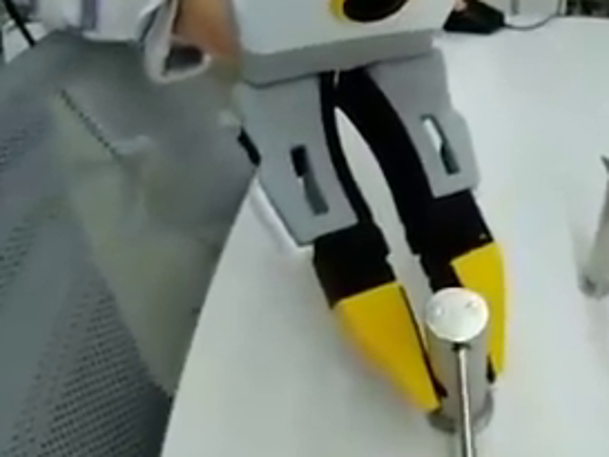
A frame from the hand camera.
**Question:** How far back from the lens is point (558, 257)? [centimeters]
**Answer:** 21.0 centimeters

**Question:** Which has more distance from the camera: point (494, 177) or point (465, 382)?
**Answer:** Point (494, 177)

**Question:** How far away from the viewer does point (494, 290) sit? [centimeters]
**Answer:** 15.3 centimeters

**Question:** how far away is point (340, 230) from the camera in this shot
[centimeters]
**Answer:** 15.4 centimeters

**Question:** Give me the depth of point (360, 59). [centimeters]
**Answer:** 15.9 centimeters

**Question:** What's the depth to point (360, 317)? [centimeters]
**Answer:** 14.7 centimeters

